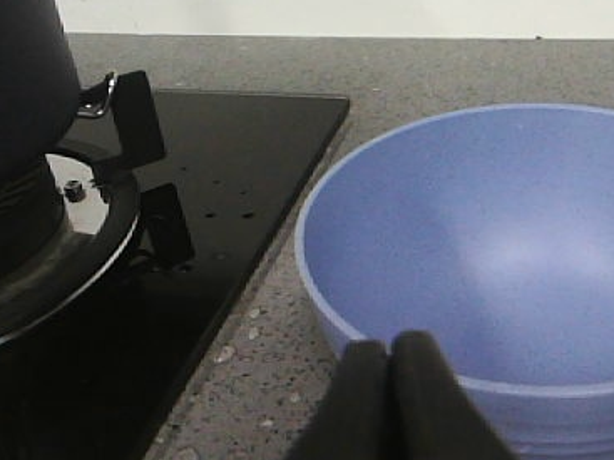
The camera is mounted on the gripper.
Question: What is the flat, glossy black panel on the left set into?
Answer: A speckled grey countertop

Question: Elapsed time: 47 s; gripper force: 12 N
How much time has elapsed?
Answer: 47 seconds have elapsed.

Question: distance from the periwinkle bowl at pixel (546,268) to the surface at (253,24), in m?
Answer: 0.359 m

Question: The surface at (253,24) closer than the periwinkle bowl at pixel (546,268)? Answer yes or no.
Answer: No

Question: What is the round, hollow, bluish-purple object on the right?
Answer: A bowl

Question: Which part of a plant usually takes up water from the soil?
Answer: The roots

Question: how far away is the surface at (34,238) from the surface at (74,268)
(Unit: m)
Answer: 0.024 m

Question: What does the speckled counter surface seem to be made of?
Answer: It seems to be made of stone or a stone-like material.

Question: I want to know how far the surface at (502,188) is from the surface at (470,19). (Unit: m)
Answer: 0.270 m

